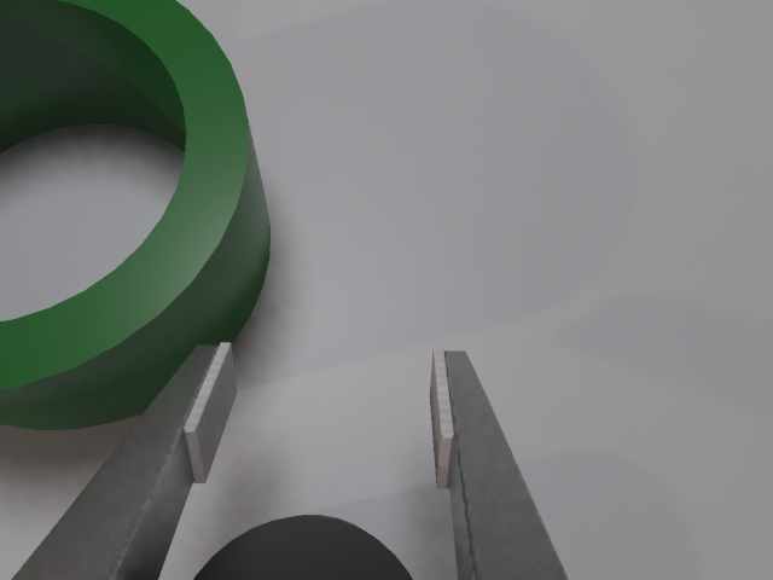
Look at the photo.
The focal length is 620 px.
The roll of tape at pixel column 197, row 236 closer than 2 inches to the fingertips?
Yes.
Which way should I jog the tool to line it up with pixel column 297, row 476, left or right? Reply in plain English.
To reach pixel column 297, row 476, the hand has to go left.
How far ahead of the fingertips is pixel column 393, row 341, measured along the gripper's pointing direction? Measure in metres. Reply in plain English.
To be level with pixel column 393, row 341, the gripper must still advance 0.042 metres.
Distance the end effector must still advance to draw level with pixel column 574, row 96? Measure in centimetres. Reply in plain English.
Along the tool axis, pixel column 574, row 96 sits beyond the tool tip by 10.9 centimetres.
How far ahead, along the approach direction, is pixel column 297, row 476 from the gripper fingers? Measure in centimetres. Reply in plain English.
The axial distance from the jaws to pixel column 297, row 476 is 1.4 centimetres.
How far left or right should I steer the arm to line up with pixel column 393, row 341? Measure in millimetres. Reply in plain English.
Compared with the fingertips, pixel column 393, row 341 sits off to the side by 12 millimetres right.
